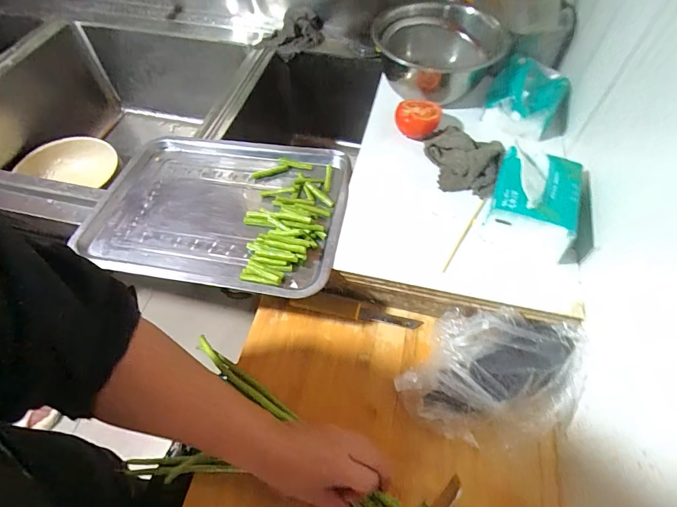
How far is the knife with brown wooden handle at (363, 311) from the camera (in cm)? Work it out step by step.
Endpoints: (290, 300), (416, 328)
True span ~ 17.7 cm
Span in pixels = sqrt((416 - 290)**2 + (328 - 300)**2) = 129 px
Focal length ~ 380 px
Distance = focal length * true span / span in pixels = 380 * 17.7 / 129 = 52.1 cm
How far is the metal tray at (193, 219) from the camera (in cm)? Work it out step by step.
Endpoints: (68, 240), (330, 276)
True span ~ 37.2 cm
Span in pixels = sqrt((330 - 68)**2 + (276 - 240)**2) = 264 px
Distance = focal length * true span / span in pixels = 380 * 37.2 / 264 = 53.5 cm
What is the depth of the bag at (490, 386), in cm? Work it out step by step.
Endpoints: (395, 378), (586, 378)
True span ~ 21.8 cm
Span in pixels = 586 - 395 = 191 px
Distance = focal length * true span / span in pixels = 380 * 21.8 / 191 = 43.4 cm
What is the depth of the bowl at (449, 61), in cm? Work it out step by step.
Endpoints: (371, 39), (510, 39)
True span ~ 22.8 cm
Span in pixels = 510 - 371 = 139 px
Distance = focal length * true span / span in pixels = 380 * 22.8 / 139 = 62.3 cm
